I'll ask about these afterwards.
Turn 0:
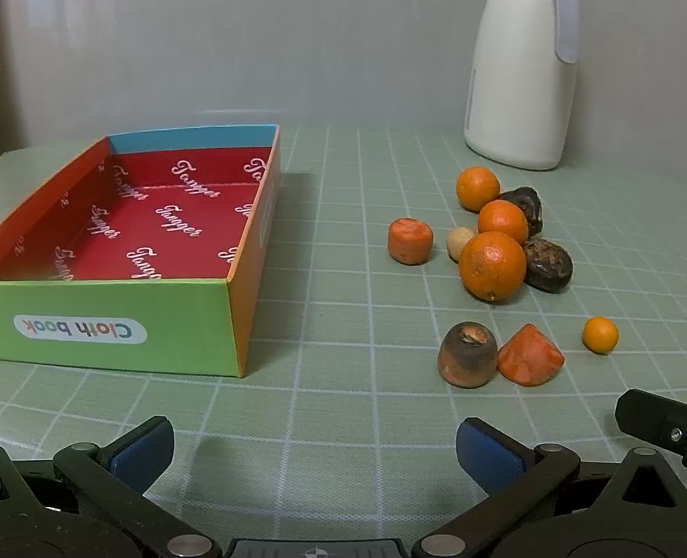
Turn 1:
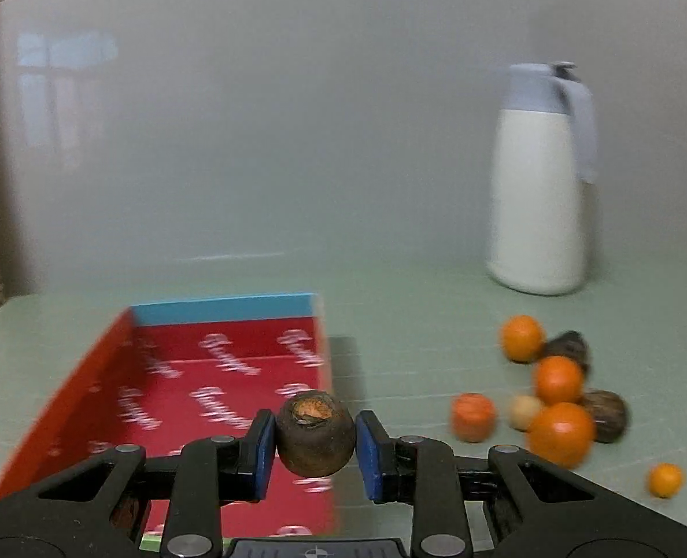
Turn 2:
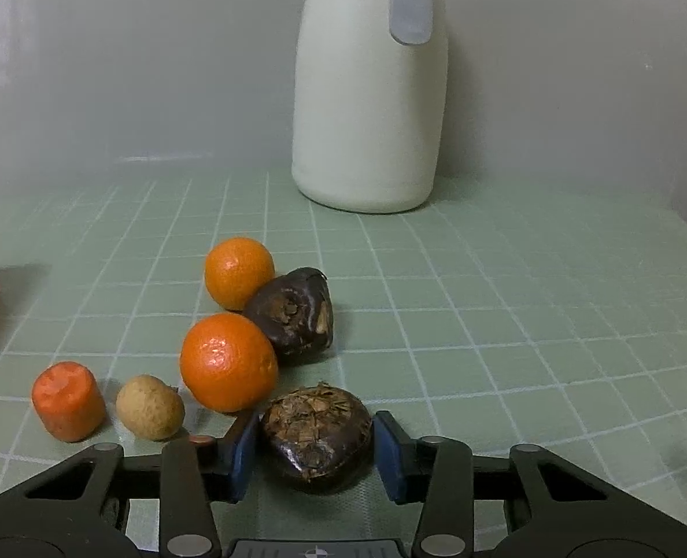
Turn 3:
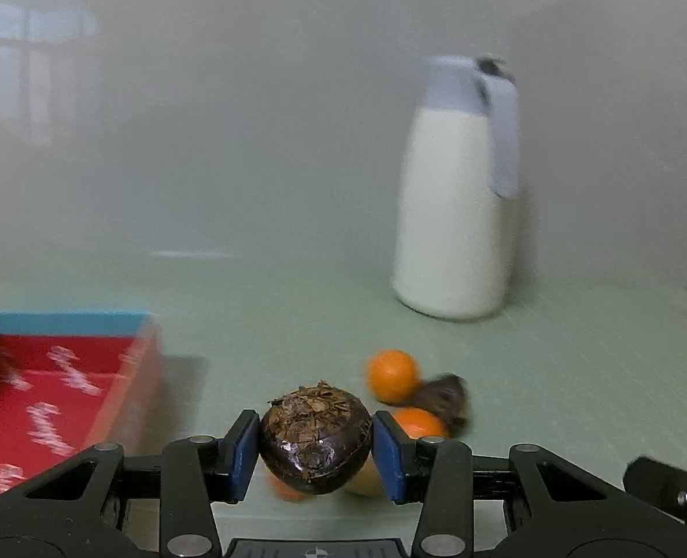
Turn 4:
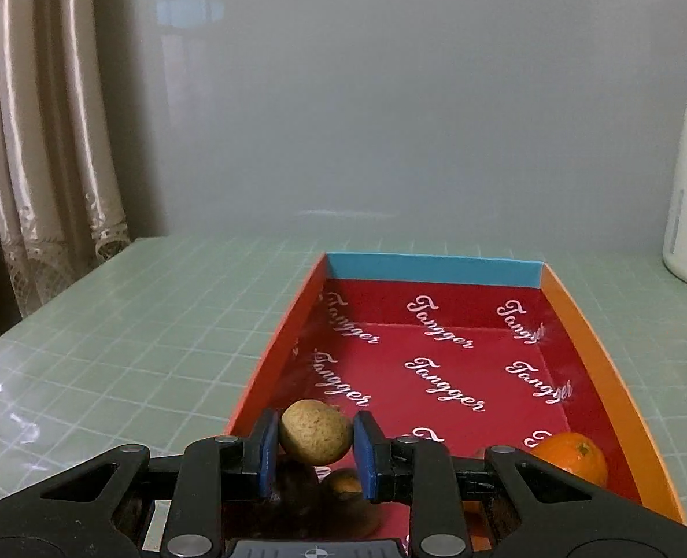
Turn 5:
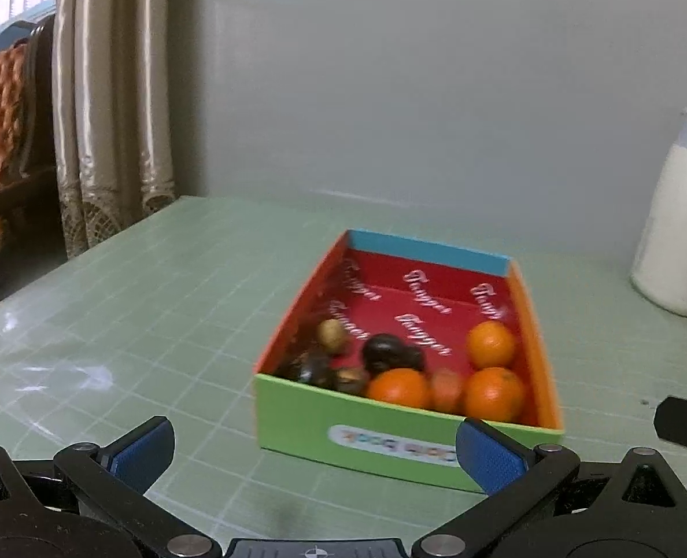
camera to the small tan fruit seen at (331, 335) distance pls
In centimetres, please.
About 31.7 cm.
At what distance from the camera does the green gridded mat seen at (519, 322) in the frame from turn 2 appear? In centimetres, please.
About 24.4 cm.
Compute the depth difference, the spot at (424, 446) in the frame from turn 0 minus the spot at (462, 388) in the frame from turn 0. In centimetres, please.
About -3.0 cm.
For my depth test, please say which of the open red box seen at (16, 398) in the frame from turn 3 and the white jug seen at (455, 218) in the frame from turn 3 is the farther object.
The white jug.
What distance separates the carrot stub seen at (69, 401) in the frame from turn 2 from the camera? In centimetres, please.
About 13.9 cm.
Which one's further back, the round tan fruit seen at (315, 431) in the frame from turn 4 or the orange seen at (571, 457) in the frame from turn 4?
The orange.
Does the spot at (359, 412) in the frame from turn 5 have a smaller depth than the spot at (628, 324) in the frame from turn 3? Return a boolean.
True
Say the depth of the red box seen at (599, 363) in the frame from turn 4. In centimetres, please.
About 18.9 cm.
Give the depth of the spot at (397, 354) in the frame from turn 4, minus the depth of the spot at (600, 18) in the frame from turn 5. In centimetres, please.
-15.7 cm.
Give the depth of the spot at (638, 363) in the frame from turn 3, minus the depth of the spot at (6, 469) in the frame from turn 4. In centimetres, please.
19.4 cm.
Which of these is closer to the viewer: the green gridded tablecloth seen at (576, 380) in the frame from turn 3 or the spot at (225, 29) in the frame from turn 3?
The green gridded tablecloth seen at (576, 380) in the frame from turn 3.
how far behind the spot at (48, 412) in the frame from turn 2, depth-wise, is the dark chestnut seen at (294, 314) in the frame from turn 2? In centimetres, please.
About 5.9 cm.
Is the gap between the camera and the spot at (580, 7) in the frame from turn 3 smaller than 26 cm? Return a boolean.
False
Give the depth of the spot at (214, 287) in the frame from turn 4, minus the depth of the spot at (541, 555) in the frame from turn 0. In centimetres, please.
35.8 cm.
